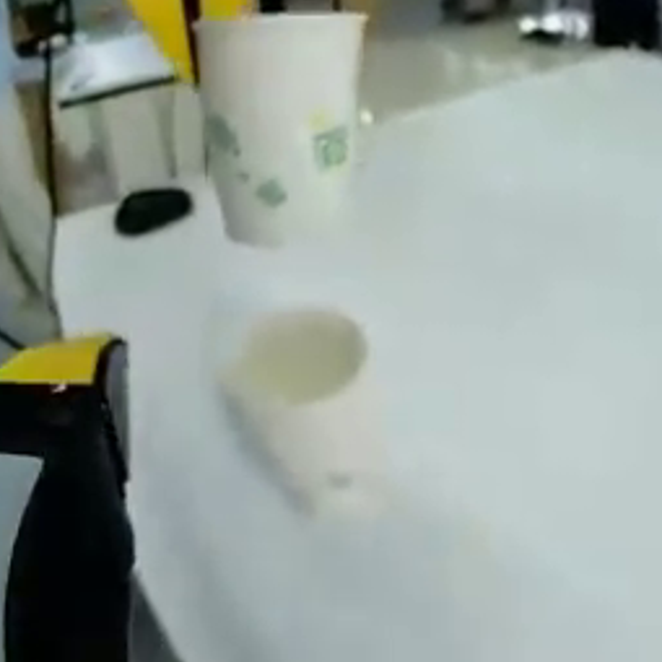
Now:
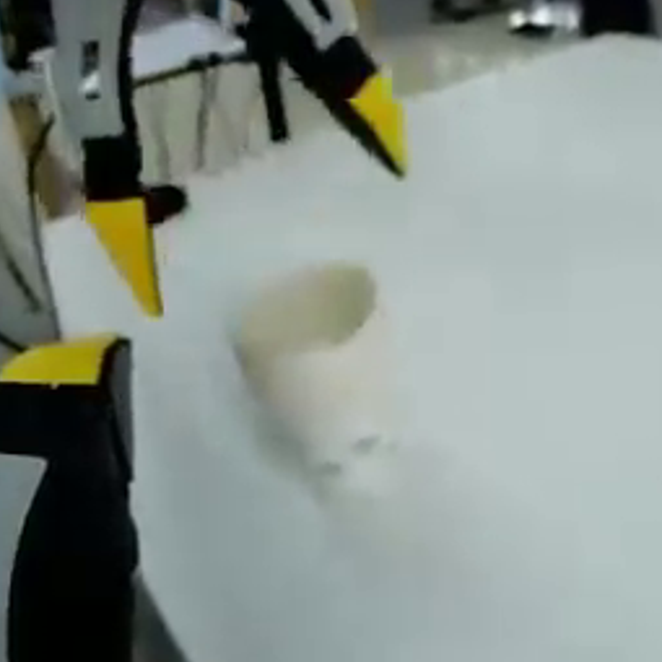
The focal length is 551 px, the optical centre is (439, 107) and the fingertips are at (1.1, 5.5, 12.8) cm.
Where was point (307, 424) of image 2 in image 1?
[299, 450]
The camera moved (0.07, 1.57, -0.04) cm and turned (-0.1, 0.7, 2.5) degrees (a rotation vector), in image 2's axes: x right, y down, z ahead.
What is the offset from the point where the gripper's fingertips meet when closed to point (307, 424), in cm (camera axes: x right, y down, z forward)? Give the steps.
In image 1: (299, 450)
Lens distortion: too large to triangulate
Depth by eye ≈ 21.0 cm
Right of the camera ≈ -5.8 cm
Down from the camera ≈ 14.1 cm
From the fingertips = (right, down, depth) - fingertips = (-5.8, 14.1, 21.0) - (1.1, 5.5, 12.8) = (-6.9, 8.6, 8.2) cm
Between the fingers? no
